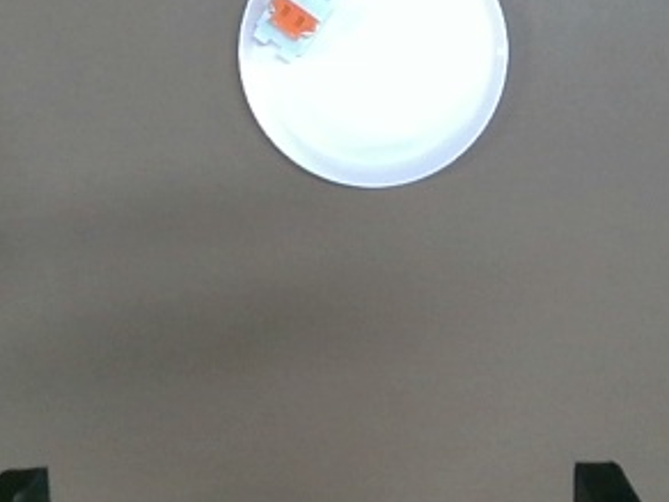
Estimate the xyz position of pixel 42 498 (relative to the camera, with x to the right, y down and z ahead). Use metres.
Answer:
(-0.051, 0.043, 0.163)

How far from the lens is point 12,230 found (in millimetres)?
659

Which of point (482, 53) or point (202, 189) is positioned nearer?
point (482, 53)

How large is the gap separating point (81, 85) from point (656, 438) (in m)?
0.494

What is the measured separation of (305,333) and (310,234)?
0.074m

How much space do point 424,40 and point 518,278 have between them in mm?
185

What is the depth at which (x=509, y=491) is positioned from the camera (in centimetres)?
68.1

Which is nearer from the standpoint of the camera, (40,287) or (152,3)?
(152,3)

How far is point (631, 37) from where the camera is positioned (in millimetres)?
602

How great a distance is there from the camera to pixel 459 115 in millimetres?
616

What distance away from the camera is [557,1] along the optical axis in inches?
23.59

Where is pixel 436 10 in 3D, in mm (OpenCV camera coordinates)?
(71, -168, 602)

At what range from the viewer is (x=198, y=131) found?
2.082 ft

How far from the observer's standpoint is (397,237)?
64.3 cm

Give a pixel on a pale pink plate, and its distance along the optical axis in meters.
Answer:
(415, 97), 0.617 meters

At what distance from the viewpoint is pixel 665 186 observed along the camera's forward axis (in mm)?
623

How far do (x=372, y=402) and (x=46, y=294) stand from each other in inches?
9.95
